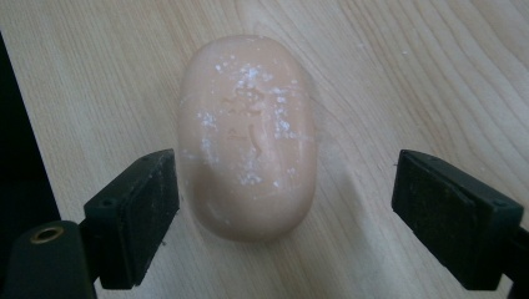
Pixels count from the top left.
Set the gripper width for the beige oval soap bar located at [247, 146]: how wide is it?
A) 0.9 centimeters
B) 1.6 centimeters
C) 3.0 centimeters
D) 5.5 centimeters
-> D
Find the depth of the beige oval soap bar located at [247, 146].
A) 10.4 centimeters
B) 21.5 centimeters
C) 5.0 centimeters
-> A
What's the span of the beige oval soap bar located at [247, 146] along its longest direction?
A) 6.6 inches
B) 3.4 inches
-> B
